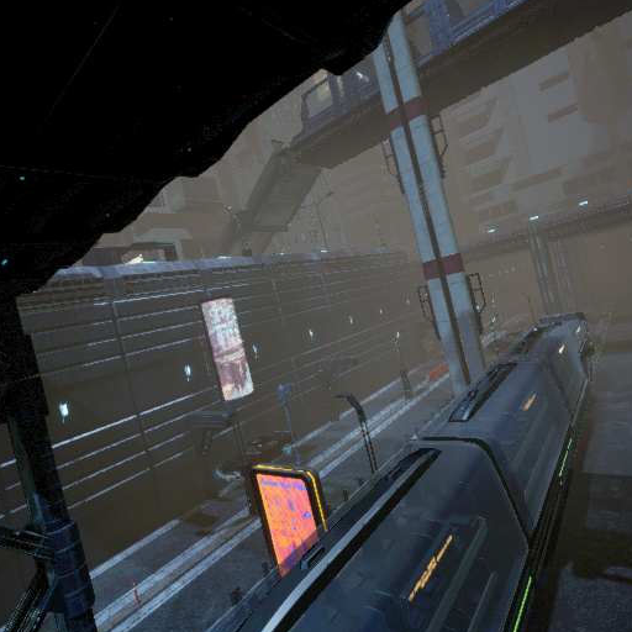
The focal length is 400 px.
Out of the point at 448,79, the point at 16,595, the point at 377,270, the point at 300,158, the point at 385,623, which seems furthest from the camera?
the point at 377,270

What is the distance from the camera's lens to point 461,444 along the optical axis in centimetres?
1010

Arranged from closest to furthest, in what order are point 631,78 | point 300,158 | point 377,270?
point 300,158 → point 377,270 → point 631,78

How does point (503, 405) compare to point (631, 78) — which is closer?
point (503, 405)

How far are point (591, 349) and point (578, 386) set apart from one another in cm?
741

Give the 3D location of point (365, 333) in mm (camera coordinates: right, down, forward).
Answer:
(4778, 1692, 38022)

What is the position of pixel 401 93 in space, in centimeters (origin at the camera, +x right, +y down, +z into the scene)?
(486, -1268, 2239)

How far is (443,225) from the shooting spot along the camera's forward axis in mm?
22202

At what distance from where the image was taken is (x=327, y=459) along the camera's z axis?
78.8 ft

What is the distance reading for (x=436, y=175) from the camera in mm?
22074

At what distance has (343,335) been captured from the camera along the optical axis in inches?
1402

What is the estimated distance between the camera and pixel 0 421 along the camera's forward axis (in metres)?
6.46

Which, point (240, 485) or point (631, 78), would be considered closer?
point (240, 485)

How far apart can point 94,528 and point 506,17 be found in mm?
31709

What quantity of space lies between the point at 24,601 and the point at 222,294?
2046cm

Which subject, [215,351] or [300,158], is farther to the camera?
[300,158]

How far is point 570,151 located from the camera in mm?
72315

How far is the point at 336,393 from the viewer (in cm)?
3337

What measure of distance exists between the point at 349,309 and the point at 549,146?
63325 mm

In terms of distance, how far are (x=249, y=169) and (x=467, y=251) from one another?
36.6m

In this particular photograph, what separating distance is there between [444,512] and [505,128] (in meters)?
86.4

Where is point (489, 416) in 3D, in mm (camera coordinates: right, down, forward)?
(6374, 3692, 14662)

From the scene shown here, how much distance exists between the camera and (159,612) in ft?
45.5
